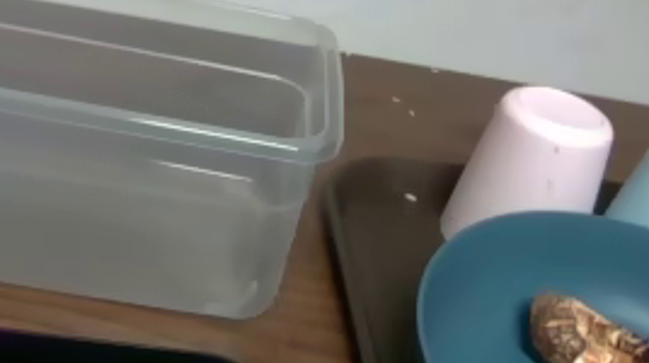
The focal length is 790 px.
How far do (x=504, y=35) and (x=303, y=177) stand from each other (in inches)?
14.45

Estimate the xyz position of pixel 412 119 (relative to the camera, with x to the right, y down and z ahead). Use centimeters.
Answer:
(6.0, -4.3, 55.0)

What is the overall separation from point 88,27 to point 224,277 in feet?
0.53

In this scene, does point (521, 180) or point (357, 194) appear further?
point (357, 194)

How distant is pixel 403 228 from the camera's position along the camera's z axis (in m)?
0.43

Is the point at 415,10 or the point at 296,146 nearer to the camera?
the point at 296,146

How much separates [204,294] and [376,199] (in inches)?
5.64

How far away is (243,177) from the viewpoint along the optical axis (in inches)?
11.82

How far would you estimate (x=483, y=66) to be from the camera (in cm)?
63.5

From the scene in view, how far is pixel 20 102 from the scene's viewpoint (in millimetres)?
276

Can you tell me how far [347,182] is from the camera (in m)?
0.45

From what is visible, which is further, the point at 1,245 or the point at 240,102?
the point at 240,102

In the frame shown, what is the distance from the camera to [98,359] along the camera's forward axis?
26.5 centimetres

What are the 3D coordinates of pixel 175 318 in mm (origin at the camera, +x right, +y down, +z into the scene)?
(-65, 59, 342)

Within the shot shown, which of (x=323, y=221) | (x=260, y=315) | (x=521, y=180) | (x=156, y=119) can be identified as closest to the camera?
(x=156, y=119)

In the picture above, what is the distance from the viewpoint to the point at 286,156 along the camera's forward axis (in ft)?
0.96

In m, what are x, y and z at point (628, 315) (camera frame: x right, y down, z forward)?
(0.142, 0.063, 0.379)

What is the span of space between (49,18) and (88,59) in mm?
29

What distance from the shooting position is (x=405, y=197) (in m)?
0.46

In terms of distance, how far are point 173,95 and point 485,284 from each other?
0.18m

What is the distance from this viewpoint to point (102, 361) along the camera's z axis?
265 millimetres

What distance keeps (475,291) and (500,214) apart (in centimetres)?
3.8

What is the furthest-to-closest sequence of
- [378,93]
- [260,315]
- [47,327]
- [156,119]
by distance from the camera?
[378,93] > [260,315] > [47,327] > [156,119]
